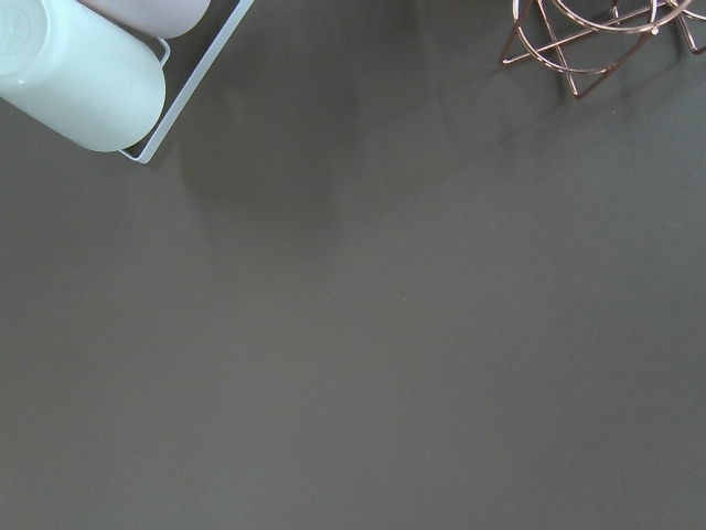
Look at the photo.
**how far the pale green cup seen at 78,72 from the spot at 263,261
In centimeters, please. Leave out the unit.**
18.3

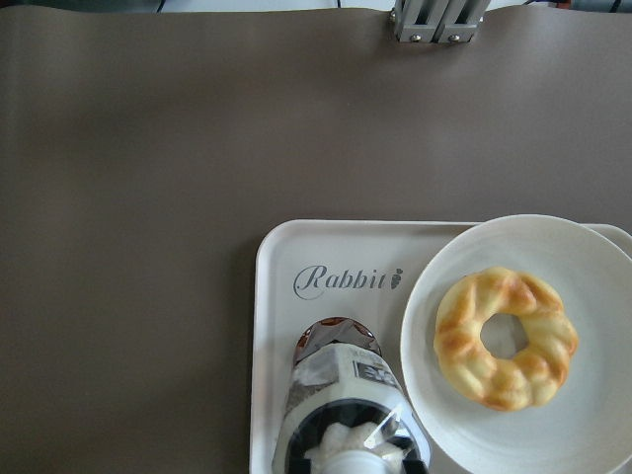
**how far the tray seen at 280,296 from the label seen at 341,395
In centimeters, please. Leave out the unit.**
18.1

